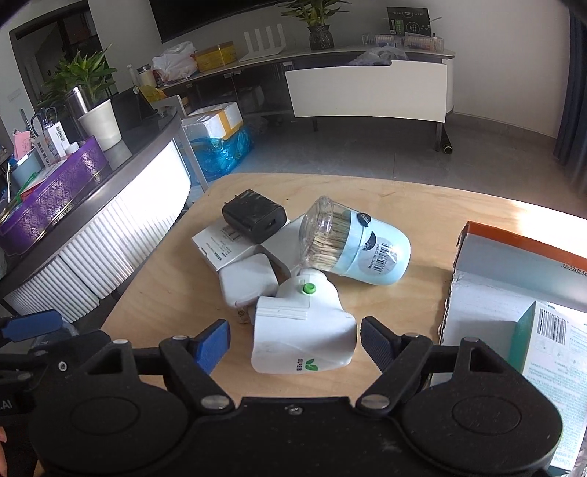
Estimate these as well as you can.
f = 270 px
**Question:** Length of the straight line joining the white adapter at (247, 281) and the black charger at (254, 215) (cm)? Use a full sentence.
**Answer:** The estimated distance from the black charger at (254, 215) to the white adapter at (247, 281) is 5.3 cm.

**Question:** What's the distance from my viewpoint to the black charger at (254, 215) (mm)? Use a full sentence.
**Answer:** The black charger at (254, 215) appears at a camera distance of 211 mm.

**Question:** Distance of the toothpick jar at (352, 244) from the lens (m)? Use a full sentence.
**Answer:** The toothpick jar at (352, 244) lies at roughly 0.165 m from the camera.

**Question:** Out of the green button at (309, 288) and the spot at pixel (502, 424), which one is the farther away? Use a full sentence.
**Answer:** Of the green button at (309, 288) and the spot at pixel (502, 424), the one farther from the camera is the green button at (309, 288).

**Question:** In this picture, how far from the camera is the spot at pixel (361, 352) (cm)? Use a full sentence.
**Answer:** Looking through the camera, the spot at pixel (361, 352) is about 16.9 cm away.

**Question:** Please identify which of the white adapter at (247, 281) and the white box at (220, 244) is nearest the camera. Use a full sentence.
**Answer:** Of the two, the white adapter at (247, 281) and the white box at (220, 244), the one nearest the camera is the white adapter.

